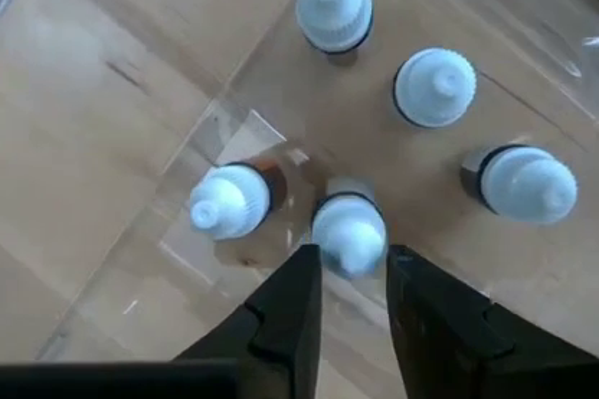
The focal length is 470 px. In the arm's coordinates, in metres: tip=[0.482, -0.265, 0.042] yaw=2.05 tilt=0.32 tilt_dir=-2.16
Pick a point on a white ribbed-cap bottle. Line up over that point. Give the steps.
White ribbed-cap bottle: pixel (349, 225)
Spot straight below the gripper: (358, 261)
Offset right in the image ≈ -0.001 m
Offset up in the image ≈ 0.009 m
Image right, in the arm's axes = (cos(yaw), sin(yaw)) = (cos(2.05), sin(2.05)) = (-0.461, 0.887)
Image up, in the arm's axes = (-sin(yaw), cos(yaw)) = (-0.887, -0.461)
Move = offset right × image right + offset up × image up = -0.001 × (-0.461, 0.887) + 0.009 × (-0.887, -0.461) = (-0.008, -0.005) m
Goal = tip + move = (0.482, -0.265) + (-0.008, -0.005) = (0.474, -0.270) m
Length of the move = √((-0.008)² + (-0.005)²) = 0.009 m
Lined up already (within 0.02 m)? 0.009 < 0.02, so yes
